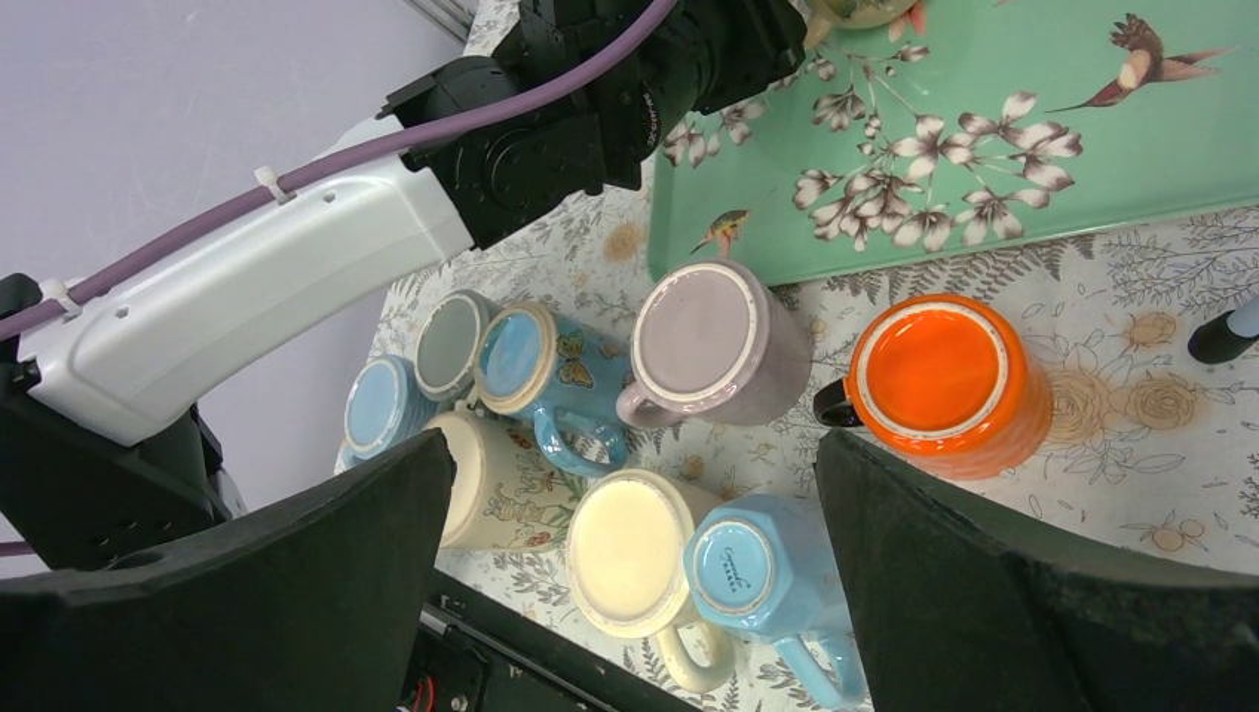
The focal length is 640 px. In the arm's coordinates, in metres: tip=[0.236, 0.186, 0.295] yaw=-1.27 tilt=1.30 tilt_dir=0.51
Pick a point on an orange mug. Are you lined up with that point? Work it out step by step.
Orange mug: pixel (942, 386)
Going straight down, the gripper lands at: (945, 533)
Error right in the picture ≈ 0.027 m
Error up in the picture ≈ 0.062 m
Picture right, in the arm's axes = (cos(yaw), sin(yaw)) = (cos(-1.27), sin(-1.27)) = (0.296, -0.955)
Picture up, in the arm's axes = (-sin(yaw), cos(yaw)) = (0.955, 0.296)
Move = error right · picture right + error up · picture up = 0.027 · (0.296, -0.955) + 0.062 · (0.955, 0.296) = (0.067, -0.007) m
New position = tip + move = (0.236, 0.186) + (0.067, -0.007) = (0.303, 0.179) m
Distance to move = √(0.067² + (-0.007)²) = 0.067 m
Lined up (within 0.02 m)? 0.067 ≥ 0.02, so no
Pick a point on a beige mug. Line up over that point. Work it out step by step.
Beige mug: pixel (640, 511)
Going straight down, the gripper lands at: (945, 533)
Error right in the picture ≈ -0.152 m
Error up in the picture ≈ 0.017 m
Picture right, in the arm's axes = (cos(yaw), sin(yaw)) = (cos(-1.27), sin(-1.27)) = (0.296, -0.955)
Picture up, in the arm's axes = (-sin(yaw), cos(yaw)) = (0.955, 0.296)
Move = error right · picture right + error up · picture up = -0.152 · (0.296, -0.955) + 0.017 · (0.955, 0.296) = (-0.029, 0.150) m
New position = tip + move = (0.236, 0.186) + (-0.029, 0.150) = (0.207, 0.336) m
Distance to move = √((-0.029)² + 0.150²) = 0.153 m
Lined up already (within 0.02 m)? 0.153 ≥ 0.02, so no
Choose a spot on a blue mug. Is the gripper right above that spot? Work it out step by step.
Blue mug: pixel (553, 367)
Going straight down, the gripper lands at: (945, 533)
Error right in the picture ≈ -0.207 m
Error up in the picture ≈ 0.116 m
Picture right, in the arm's axes = (cos(yaw), sin(yaw)) = (cos(-1.27), sin(-1.27)) = (0.296, -0.955)
Picture up, in the arm's axes = (-sin(yaw), cos(yaw)) = (0.955, 0.296)
Move = error right · picture right + error up · picture up = -0.207 · (0.296, -0.955) + 0.116 · (0.955, 0.296) = (0.050, 0.232) m
New position = tip + move = (0.236, 0.186) + (0.050, 0.232) = (0.286, 0.418) m
Distance to move = √(0.050² + 0.232²) = 0.237 m
Lined up (within 0.02 m)? 0.237 ≥ 0.02, so no
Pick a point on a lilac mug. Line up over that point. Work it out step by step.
Lilac mug: pixel (723, 347)
Going straight down, the gripper lands at: (945, 533)
Error right in the picture ≈ -0.089 m
Error up in the picture ≈ 0.109 m
Picture right, in the arm's axes = (cos(yaw), sin(yaw)) = (cos(-1.27), sin(-1.27)) = (0.296, -0.955)
Picture up, in the arm's axes = (-sin(yaw), cos(yaw)) = (0.955, 0.296)
Move = error right · picture right + error up · picture up = -0.089 · (0.296, -0.955) + 0.109 · (0.955, 0.296) = (0.078, 0.117) m
New position = tip + move = (0.236, 0.186) + (0.078, 0.117) = (0.314, 0.303) m
Distance to move = √(0.078² + 0.117²) = 0.141 m
Lined up already (within 0.02 m)? 0.141 ≥ 0.02, so no
